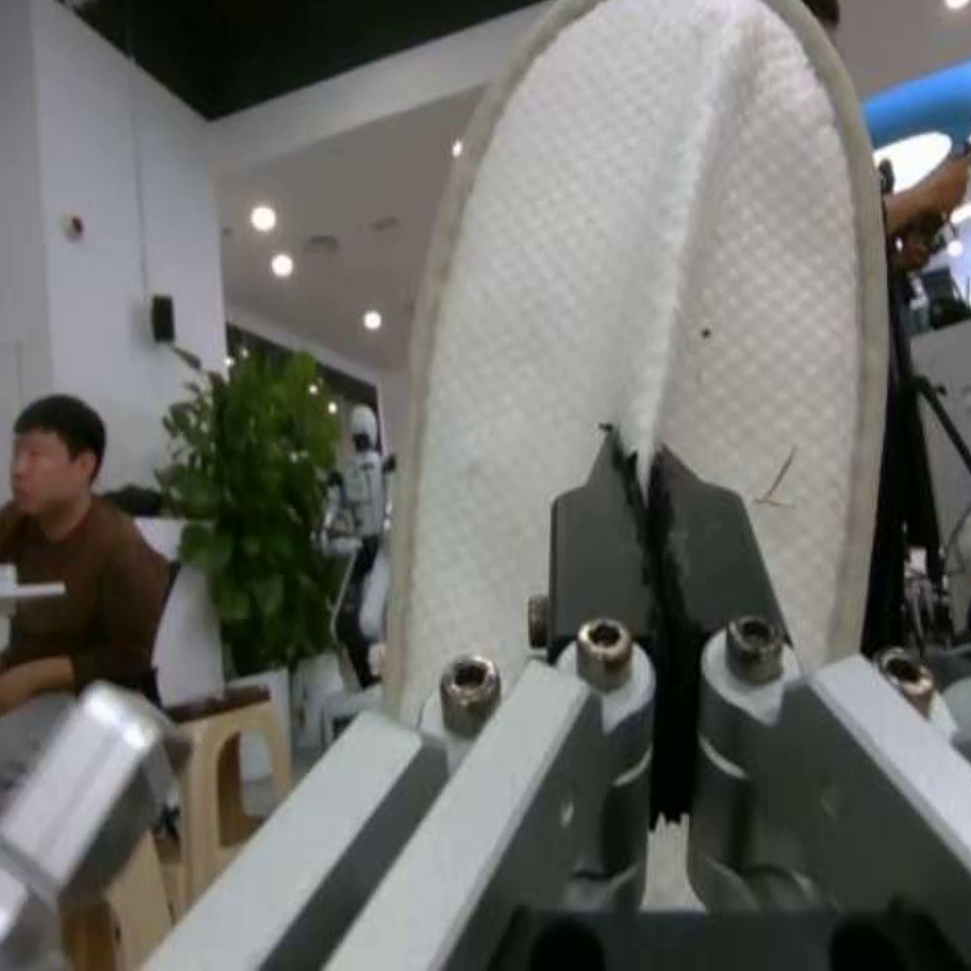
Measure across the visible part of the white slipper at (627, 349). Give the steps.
Actual size ≈ 12.7 cm
Opposite edges: (412, 342), (886, 359)
Apparent size = sqrt((886 - 412)^2 + (359 - 342)^2) = 474 px
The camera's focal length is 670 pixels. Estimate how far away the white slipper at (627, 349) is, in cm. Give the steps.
Depth = focal length * actual size / apparent size = 670 * 12.7 / 474 = 18.0 cm
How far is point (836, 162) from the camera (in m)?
0.18
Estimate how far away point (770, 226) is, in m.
0.17
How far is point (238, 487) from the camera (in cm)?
302.1
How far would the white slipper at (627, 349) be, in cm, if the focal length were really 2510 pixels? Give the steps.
Depth = focal length * actual size / apparent size = 2510 * 12.7 / 474 = 67.3 cm
